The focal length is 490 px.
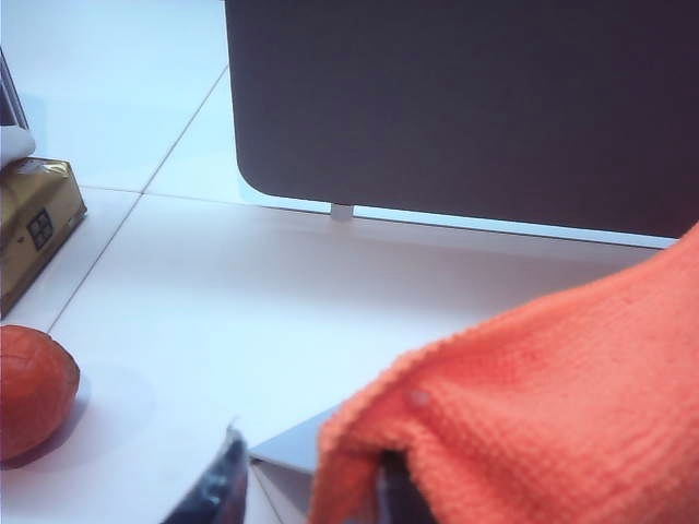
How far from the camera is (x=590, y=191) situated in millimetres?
463

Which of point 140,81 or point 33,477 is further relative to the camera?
point 140,81

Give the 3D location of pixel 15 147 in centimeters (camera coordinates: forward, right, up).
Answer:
(40.0, -27.6, 9.3)

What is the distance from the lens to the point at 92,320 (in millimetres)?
373

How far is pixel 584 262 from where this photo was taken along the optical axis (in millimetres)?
486

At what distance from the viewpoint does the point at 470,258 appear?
0.474 meters

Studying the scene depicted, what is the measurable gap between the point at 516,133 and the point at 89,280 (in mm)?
376

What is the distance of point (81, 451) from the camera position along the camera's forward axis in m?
0.297

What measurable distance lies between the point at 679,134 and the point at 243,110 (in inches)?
14.62

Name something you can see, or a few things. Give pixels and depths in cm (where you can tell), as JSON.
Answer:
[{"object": "reddish-orange ball", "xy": [33, 386], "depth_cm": 26.2}, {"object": "cloth", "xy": [524, 415]}]

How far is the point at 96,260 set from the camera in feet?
1.387

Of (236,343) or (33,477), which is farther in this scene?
(236,343)

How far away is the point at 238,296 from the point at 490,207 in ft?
0.823

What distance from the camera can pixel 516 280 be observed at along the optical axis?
45.6cm

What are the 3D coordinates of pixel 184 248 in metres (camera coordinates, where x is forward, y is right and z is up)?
(0.445, -0.157, 0.013)

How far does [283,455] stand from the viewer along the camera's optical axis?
11.53 inches

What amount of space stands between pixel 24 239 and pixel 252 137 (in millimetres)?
195
